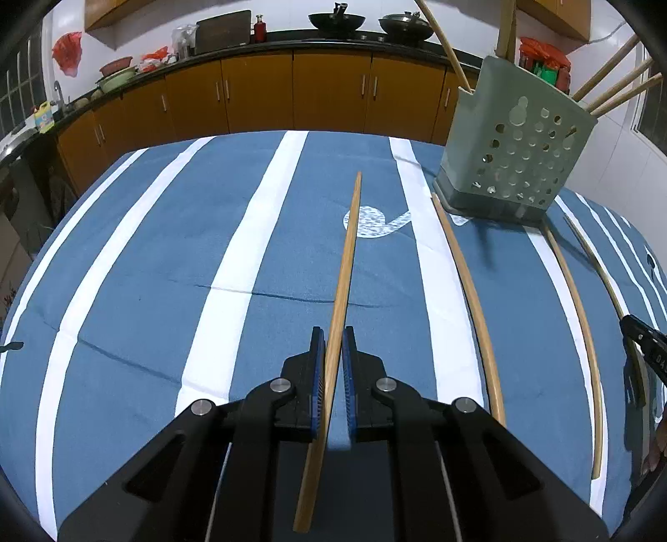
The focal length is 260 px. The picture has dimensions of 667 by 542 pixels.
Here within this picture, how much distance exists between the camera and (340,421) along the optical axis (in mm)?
106

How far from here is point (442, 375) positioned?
0.121m

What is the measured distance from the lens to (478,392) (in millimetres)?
113

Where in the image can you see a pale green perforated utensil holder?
(517, 154)

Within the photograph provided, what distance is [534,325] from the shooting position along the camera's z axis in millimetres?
139

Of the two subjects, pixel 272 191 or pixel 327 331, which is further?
pixel 272 191

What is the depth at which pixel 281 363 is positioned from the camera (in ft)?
0.403

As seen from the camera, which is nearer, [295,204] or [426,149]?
[295,204]

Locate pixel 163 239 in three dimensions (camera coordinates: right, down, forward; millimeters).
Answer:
(-135, -25, 173)

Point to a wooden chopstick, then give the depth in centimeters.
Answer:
(348, 257), 16.6 centimeters

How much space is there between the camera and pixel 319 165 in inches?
9.68

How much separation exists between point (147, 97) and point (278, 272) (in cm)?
171.1

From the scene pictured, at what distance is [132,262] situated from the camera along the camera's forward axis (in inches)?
6.18

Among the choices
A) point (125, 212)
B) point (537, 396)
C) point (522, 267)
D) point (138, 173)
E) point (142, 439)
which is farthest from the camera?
point (138, 173)

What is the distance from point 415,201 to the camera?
0.216 meters

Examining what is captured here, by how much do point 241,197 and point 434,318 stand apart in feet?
0.585

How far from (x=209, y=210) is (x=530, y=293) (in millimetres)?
270

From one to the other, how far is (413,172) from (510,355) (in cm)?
20.2

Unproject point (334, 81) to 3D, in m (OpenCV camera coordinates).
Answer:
(0.008, -0.939, 1.025)
